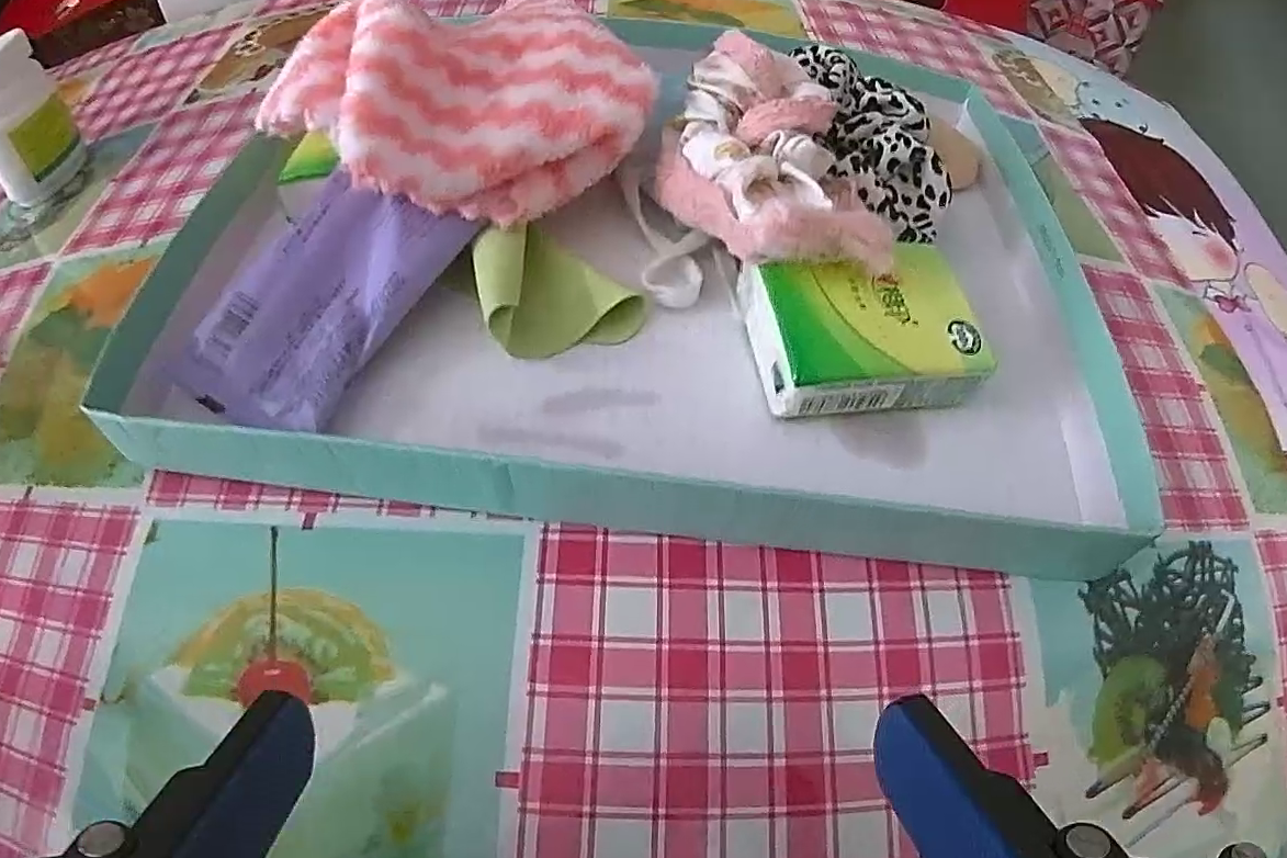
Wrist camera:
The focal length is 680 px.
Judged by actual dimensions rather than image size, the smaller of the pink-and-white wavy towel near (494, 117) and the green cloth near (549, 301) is the green cloth.
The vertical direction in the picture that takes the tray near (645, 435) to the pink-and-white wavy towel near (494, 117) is up.
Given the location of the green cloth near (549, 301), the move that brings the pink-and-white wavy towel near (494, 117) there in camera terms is 0.6 inches right, 2.0 inches down and 0.7 inches forward.
